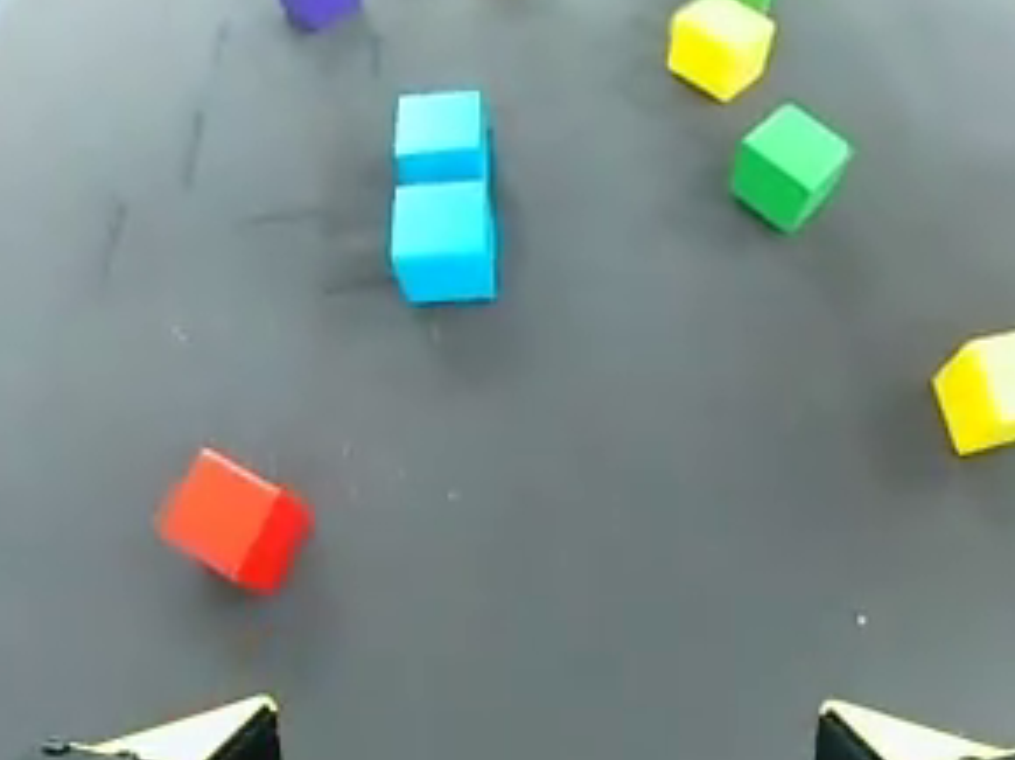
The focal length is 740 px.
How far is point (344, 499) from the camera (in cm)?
23.0
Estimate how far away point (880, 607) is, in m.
0.214
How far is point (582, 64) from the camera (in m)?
0.287
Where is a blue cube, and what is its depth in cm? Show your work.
Pixel: (446, 218)
Edges: (442, 183), (442, 302)
Apparent size = 302 − 183 = 119 px
Real size ≈ 4.0 cm
Depth = focal length × real size / apparent size = 740 × 4.0 / 119 = 24.9 cm
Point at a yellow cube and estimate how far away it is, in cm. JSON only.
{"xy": [995, 390], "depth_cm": 20.4}
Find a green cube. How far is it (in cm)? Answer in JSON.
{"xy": [796, 155], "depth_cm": 23.5}
